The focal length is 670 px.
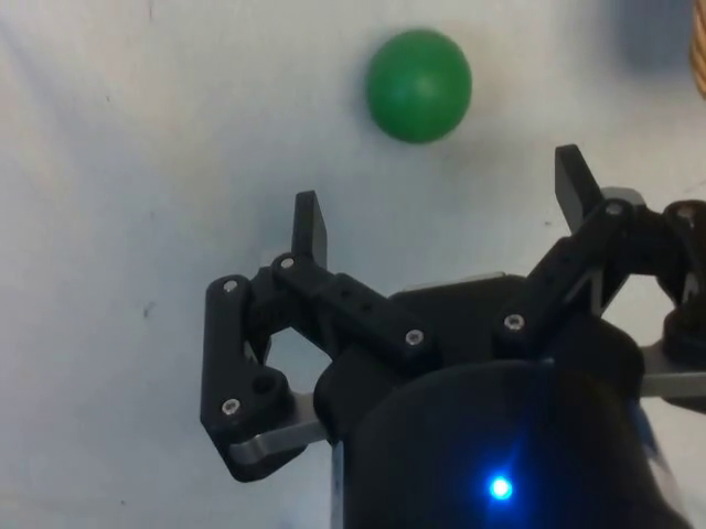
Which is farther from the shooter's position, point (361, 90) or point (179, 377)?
point (179, 377)

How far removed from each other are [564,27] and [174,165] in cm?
18.5

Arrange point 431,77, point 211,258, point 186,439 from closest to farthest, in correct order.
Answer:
1. point 431,77
2. point 211,258
3. point 186,439

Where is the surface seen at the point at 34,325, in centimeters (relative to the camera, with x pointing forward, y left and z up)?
(39.1, 18.5, -2.9)

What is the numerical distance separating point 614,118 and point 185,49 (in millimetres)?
193

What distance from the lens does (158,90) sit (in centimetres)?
29.7

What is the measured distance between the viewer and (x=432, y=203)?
33.8cm

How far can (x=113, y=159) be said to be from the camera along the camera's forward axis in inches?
12.58

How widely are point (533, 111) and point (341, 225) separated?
0.108 meters

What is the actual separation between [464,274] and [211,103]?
0.529ft

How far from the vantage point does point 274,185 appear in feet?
1.083

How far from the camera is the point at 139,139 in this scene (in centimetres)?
31.3

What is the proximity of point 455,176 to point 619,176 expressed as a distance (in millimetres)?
80

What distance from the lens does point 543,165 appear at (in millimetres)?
325

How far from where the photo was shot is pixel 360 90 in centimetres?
29.8

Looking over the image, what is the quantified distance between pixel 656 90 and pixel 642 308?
13.7 cm

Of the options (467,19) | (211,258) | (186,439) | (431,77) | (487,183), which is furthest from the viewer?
(186,439)

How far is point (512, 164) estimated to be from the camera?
324mm

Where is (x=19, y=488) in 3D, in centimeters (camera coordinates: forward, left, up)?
(50.7, 25.2, -15.9)

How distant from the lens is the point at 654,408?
44.7 centimetres

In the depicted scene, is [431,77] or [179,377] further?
[179,377]

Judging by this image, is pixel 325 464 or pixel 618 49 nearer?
pixel 618 49

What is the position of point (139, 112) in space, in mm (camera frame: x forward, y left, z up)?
(304, 97, 74)
